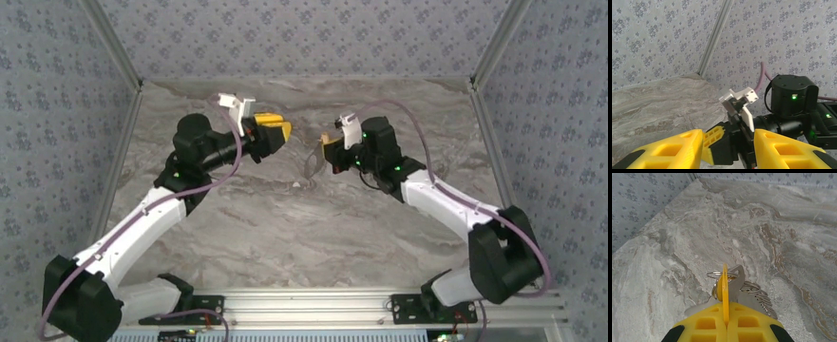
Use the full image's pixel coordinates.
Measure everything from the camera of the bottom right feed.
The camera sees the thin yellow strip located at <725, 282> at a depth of 82 mm.
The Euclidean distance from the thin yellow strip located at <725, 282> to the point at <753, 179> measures 540 mm.
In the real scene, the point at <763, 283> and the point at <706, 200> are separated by 398 mm, point to point.
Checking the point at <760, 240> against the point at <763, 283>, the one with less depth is the point at <763, 283>.
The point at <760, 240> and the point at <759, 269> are 83 mm apart.
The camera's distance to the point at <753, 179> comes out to 512 mm.
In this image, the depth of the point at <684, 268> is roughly 370 mm.
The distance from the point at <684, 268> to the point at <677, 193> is 506 mm.
